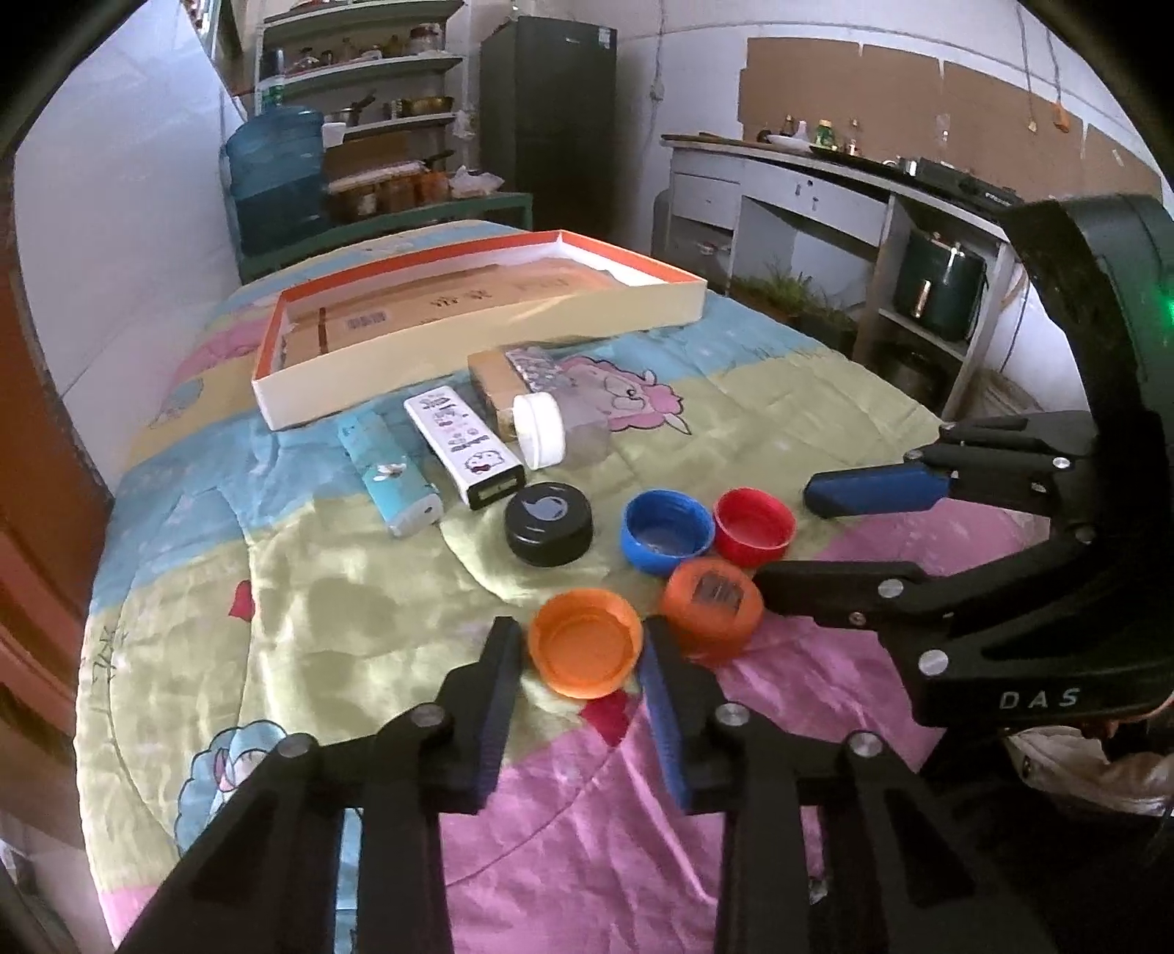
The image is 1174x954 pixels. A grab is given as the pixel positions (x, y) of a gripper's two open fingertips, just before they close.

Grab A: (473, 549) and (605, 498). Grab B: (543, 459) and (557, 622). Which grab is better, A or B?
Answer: A

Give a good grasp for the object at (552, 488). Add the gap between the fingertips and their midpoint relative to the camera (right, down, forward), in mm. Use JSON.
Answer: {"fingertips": [[445, 567], [634, 492]], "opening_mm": 73, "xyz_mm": [-12, 5, 154]}

